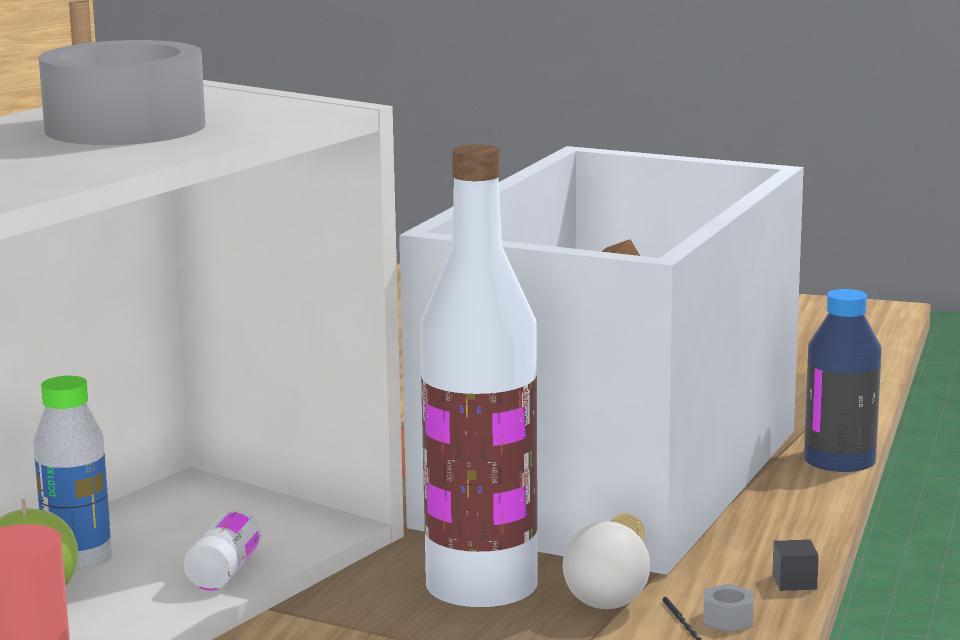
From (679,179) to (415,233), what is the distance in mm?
294

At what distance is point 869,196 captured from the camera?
4021 mm

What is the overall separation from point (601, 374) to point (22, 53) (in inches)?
61.06

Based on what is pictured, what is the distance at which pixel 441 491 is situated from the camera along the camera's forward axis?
1.319m

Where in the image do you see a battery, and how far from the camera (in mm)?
[222,550], 1321 mm

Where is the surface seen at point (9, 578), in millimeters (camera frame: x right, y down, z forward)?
(-274, 150, 1171)

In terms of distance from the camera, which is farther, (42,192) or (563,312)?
(563,312)

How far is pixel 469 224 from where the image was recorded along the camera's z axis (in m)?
1.278

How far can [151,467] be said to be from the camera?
59.34 inches

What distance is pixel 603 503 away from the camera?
1384 mm

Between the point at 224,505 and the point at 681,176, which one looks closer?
the point at 224,505

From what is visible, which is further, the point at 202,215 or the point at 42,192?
the point at 202,215

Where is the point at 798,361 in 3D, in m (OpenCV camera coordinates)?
(0.286, 0.037, 1.809)

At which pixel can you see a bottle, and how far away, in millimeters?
[843,387], 1536 millimeters

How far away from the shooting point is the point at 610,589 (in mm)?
1300

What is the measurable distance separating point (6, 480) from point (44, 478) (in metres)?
0.058

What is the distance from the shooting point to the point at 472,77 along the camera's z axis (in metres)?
4.105

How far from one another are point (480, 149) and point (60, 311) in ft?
1.100

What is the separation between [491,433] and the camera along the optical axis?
4.256 ft
